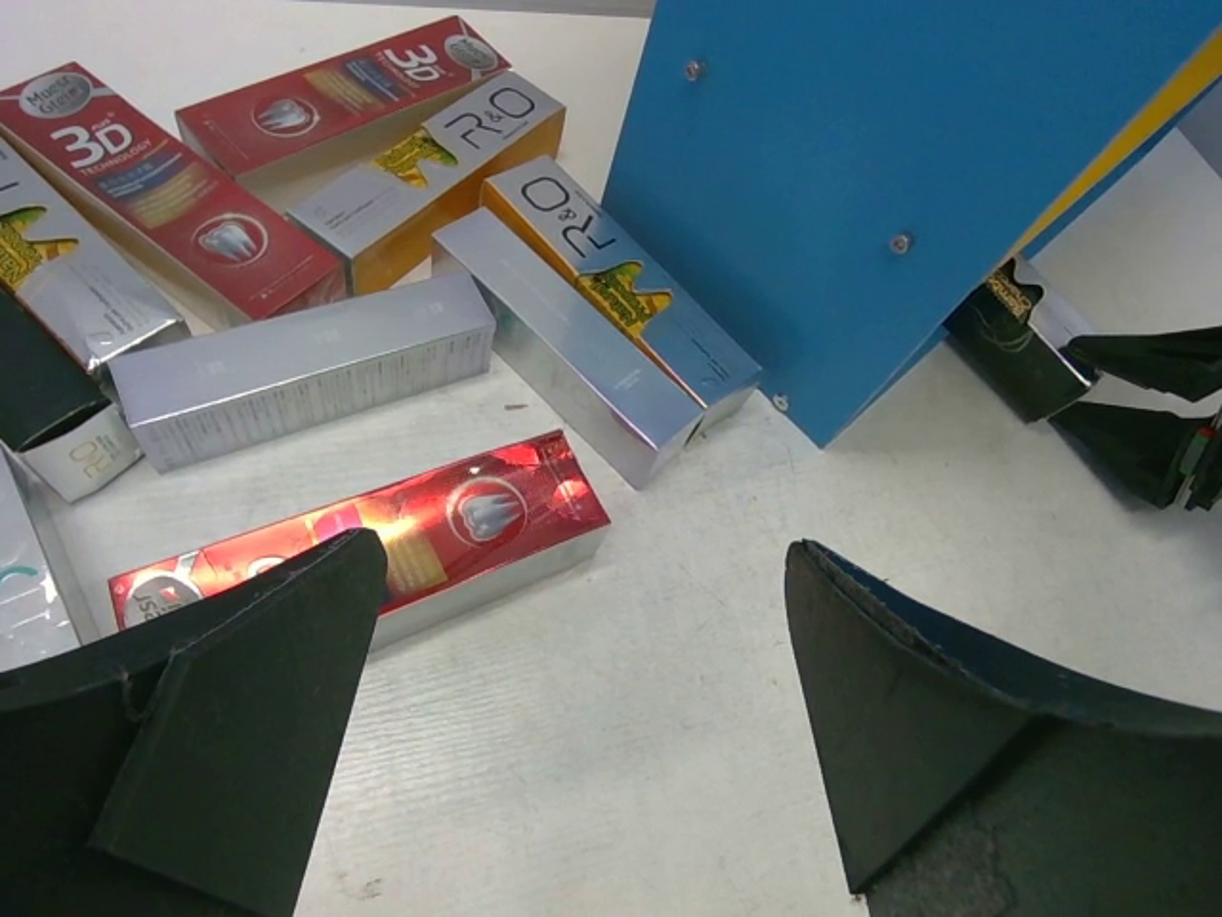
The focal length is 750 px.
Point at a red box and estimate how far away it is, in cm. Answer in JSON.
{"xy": [218, 247], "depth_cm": 36.5}
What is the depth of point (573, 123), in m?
0.52
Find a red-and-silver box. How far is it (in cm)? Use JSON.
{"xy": [287, 132], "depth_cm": 40.7}
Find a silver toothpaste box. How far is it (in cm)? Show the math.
Pixel: (210, 396)
Edge pixels: (127, 417), (493, 324)
Size in the image = √((493 - 127)² + (417 - 324)²) = 378 px
Physical size ≈ 16.4 cm
Distance from the camera = focal length × physical size / size in the image = 750 × 16.4 / 378 = 32.5 cm
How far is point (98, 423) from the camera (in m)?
0.30
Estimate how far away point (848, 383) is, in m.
0.39
